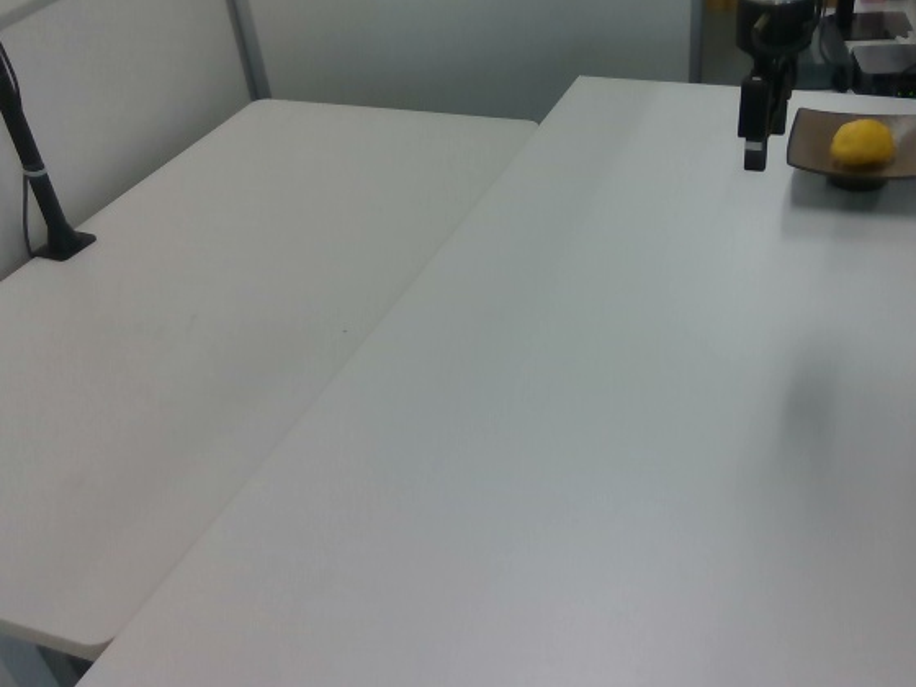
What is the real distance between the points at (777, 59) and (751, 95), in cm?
4.5
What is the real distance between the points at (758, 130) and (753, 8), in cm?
11.5
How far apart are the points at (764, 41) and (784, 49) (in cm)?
2.1
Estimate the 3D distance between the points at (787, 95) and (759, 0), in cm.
14.1
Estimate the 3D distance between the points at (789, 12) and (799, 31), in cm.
2.3
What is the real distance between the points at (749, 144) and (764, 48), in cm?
9.5
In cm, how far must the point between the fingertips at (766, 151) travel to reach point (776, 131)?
4.4
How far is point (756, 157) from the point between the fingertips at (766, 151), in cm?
5.9
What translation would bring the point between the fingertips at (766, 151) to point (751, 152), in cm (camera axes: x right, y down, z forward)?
-2.8, 1.2, -5.3
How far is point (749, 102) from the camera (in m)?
0.972
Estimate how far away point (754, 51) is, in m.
0.974
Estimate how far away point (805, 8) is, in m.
0.951
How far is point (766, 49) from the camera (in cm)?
96.7
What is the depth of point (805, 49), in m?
0.975
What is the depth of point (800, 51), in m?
0.971
